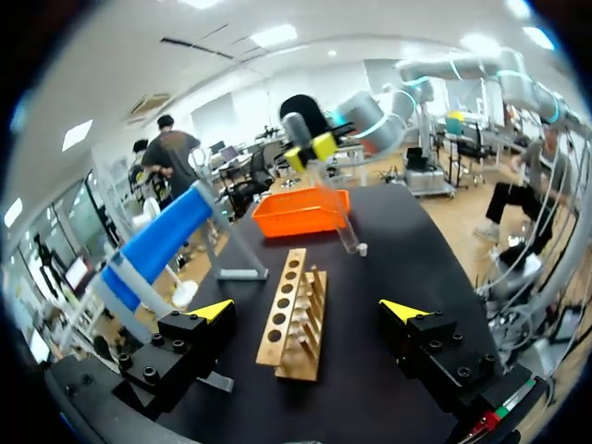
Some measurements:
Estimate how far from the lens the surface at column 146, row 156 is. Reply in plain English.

It's roughly 140 cm from the lens.

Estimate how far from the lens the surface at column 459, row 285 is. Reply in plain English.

It's roughly 31 cm from the lens.

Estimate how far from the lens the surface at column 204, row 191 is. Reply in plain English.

It's roughly 36 cm from the lens.

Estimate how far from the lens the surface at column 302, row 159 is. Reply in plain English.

It's roughly 22 cm from the lens.

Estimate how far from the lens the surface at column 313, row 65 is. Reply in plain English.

It's roughly 362 cm from the lens.

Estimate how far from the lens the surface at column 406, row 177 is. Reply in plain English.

It's roughly 208 cm from the lens.

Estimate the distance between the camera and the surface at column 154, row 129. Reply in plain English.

Around 357 cm.

